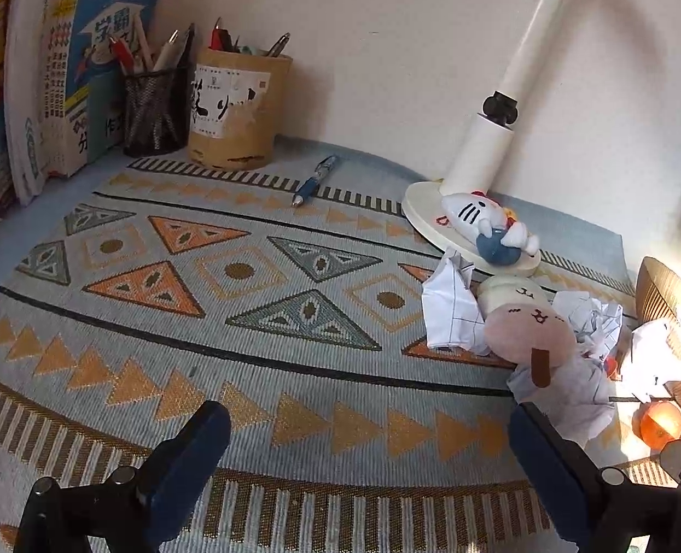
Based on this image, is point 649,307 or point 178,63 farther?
point 178,63

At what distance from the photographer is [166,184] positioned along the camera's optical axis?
27.4cm

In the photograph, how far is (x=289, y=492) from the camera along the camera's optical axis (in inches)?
4.52

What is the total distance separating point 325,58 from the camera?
324 millimetres

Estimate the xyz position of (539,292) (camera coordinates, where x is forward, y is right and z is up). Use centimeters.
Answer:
(19.4, 13.0, -0.8)

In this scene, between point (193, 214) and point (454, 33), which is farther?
point (454, 33)

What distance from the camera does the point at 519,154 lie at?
0.375 m

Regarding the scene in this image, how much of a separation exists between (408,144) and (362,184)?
8.9cm

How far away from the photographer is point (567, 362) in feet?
0.481

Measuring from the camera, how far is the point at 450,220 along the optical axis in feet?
0.908

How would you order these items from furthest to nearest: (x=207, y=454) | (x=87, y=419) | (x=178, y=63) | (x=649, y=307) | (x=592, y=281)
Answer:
(x=592, y=281)
(x=178, y=63)
(x=649, y=307)
(x=87, y=419)
(x=207, y=454)

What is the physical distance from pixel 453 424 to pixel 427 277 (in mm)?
124

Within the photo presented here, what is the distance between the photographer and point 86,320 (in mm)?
150

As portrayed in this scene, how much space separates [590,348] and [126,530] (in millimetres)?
235

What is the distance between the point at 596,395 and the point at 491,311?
8.1 centimetres

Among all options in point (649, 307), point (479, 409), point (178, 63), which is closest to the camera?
point (479, 409)

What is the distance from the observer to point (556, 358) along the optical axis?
0.142 meters

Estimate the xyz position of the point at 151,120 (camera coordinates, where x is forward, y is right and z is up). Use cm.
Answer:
(30.0, -21.0, 17.5)

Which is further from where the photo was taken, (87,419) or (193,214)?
(193,214)

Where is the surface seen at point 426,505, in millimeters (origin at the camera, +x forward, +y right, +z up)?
(119, 36, -100)

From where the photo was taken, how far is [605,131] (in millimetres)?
327

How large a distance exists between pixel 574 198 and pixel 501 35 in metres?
0.258

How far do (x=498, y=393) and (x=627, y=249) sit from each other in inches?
19.80
